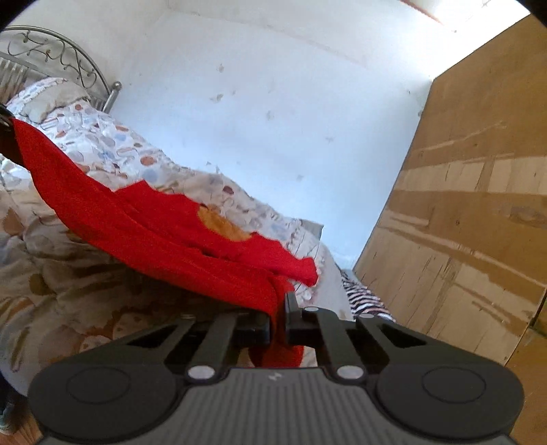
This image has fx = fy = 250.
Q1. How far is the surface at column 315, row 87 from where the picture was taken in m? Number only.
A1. 1.54

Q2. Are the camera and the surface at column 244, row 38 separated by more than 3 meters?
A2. No.

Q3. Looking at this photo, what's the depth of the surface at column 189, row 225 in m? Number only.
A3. 0.49

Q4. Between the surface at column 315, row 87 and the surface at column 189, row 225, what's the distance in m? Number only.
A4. 1.53

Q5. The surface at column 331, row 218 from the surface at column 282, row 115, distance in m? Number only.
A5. 0.77

